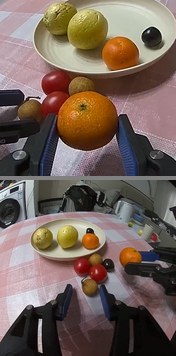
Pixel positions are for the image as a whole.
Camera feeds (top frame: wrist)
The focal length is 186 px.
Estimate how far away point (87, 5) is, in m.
0.310
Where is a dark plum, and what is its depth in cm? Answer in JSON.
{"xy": [151, 36], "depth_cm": 21.4}
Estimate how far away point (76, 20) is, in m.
0.212
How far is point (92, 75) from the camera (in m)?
0.180
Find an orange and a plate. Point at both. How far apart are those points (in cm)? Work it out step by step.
Orange: pixel (87, 120), depth: about 10.4 cm
Plate: pixel (157, 11), depth: about 25.7 cm
Offset across the image: about 16.4 cm
Depth offset = 25.7 - 10.4 = 15.3 cm
Total distance = sqrt(offset across the image^2 + depth offset^2) = sqrt(16.4^2 + 15.3^2) = 22.4 cm
